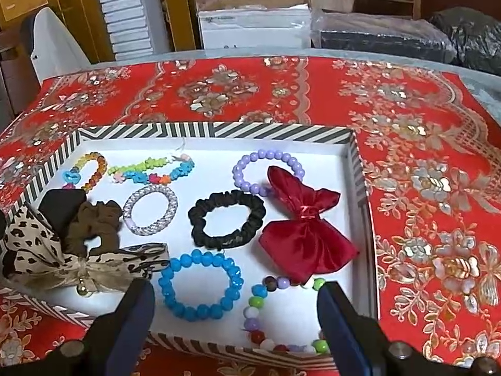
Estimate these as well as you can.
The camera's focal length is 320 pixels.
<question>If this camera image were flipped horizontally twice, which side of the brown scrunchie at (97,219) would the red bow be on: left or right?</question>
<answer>Right.</answer>
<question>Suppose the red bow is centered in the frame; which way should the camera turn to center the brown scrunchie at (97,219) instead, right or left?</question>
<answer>Left.</answer>
